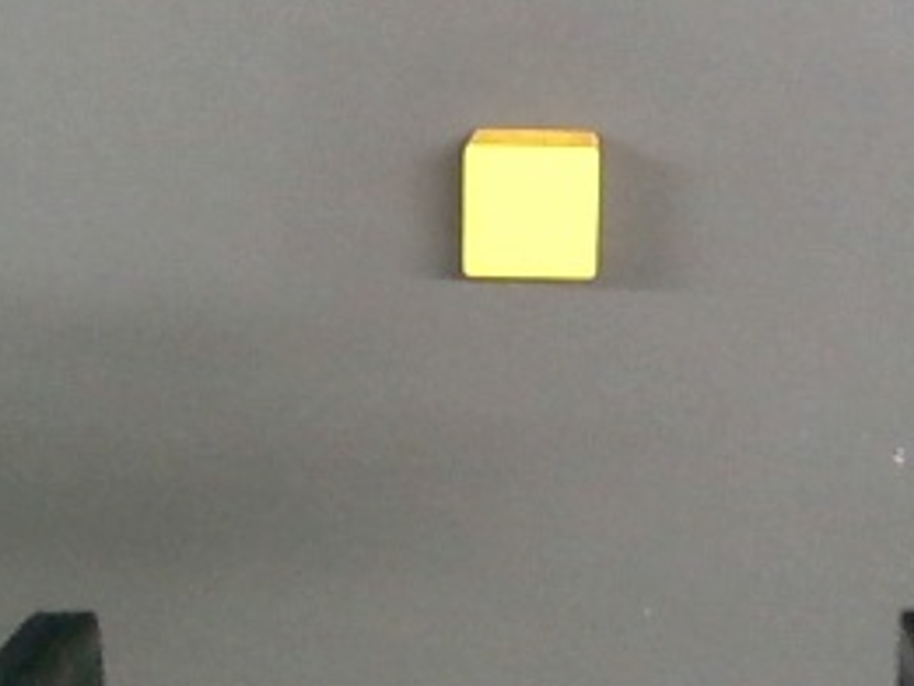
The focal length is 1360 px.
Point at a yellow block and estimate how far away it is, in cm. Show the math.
Pixel: (527, 176)
Edge pixels: (530, 131), (530, 278)
Span in the image = 278 − 131 = 147 px
True span ≈ 5.5 cm
Distance from the camera = focal length × true span ÷ span in the image = 1360 × 5.5 ÷ 147 = 50.9 cm
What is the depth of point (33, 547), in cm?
57.6
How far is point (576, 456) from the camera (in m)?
0.570
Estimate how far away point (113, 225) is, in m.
0.556
